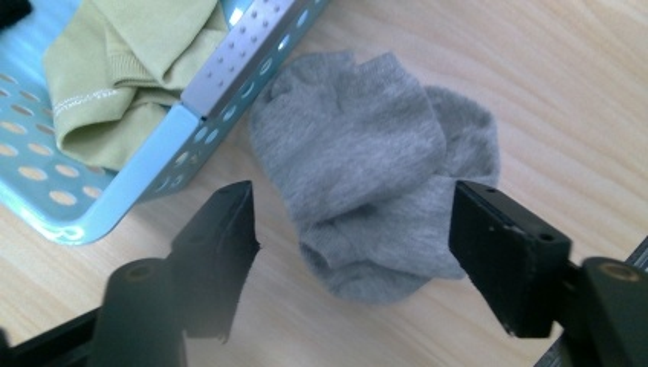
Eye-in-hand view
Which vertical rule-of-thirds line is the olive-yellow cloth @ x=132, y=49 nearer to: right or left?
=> left
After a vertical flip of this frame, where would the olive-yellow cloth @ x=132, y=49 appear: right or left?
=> left
